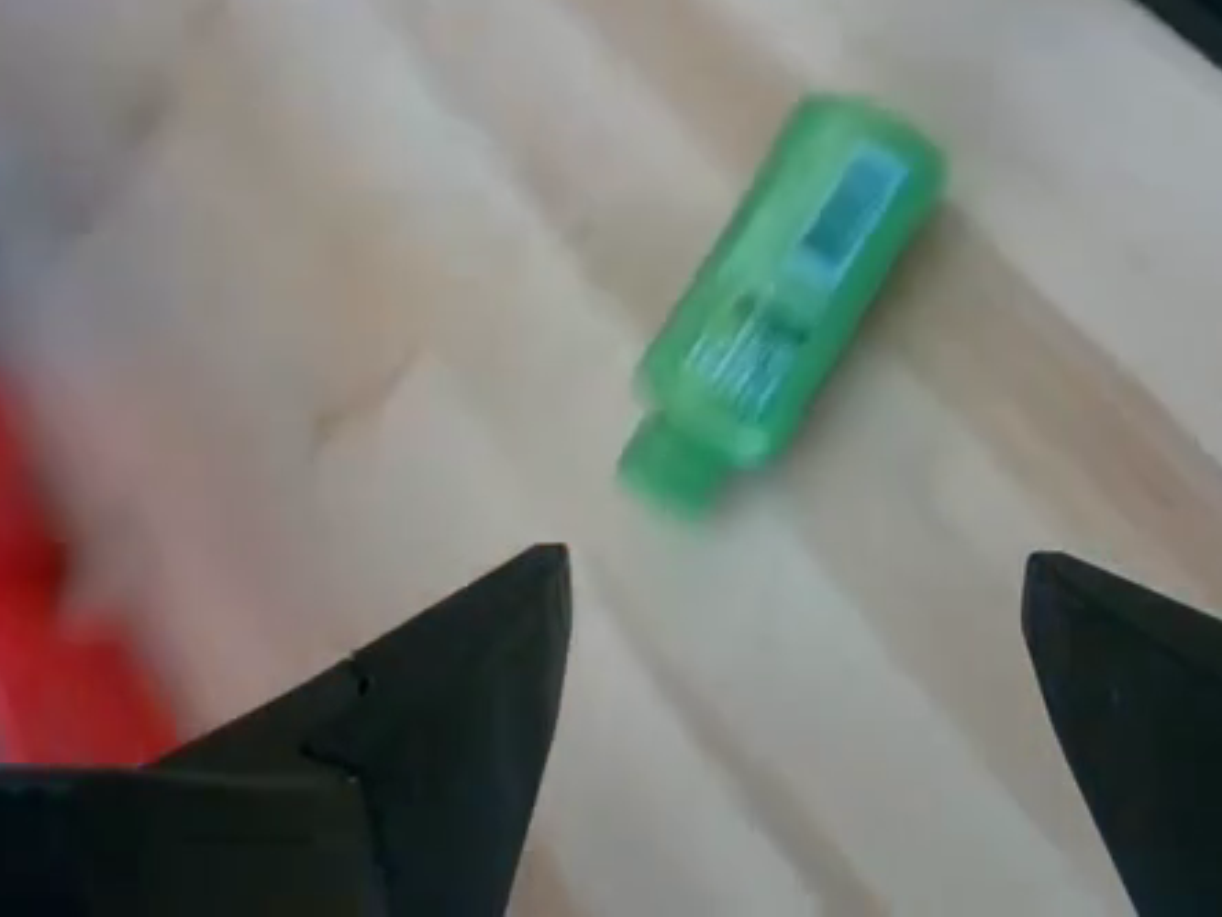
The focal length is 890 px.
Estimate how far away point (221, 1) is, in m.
0.294
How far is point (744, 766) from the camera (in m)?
0.203
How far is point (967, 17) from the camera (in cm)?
22.2
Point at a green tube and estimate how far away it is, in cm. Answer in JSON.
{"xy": [785, 298], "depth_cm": 19.5}
